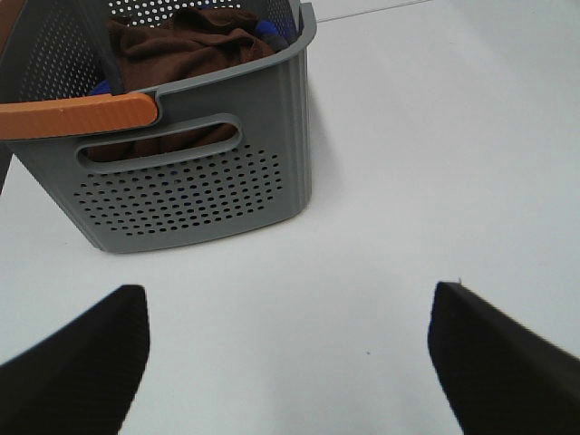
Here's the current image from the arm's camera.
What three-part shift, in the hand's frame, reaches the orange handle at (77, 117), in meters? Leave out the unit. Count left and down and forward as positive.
+0.136, -0.017, +0.196
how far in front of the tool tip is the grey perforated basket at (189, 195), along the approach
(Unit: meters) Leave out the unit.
0.262
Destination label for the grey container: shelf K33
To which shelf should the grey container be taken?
The grey container should be taken to shelf K33.
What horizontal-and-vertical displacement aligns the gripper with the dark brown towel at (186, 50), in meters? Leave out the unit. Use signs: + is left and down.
+0.098, -0.051
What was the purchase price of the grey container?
The price of the container cannot be determined from the photo.
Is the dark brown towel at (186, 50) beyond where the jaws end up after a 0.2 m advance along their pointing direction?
yes
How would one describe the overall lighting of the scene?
Bright and fairly even
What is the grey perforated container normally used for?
Holding or carrying laundry
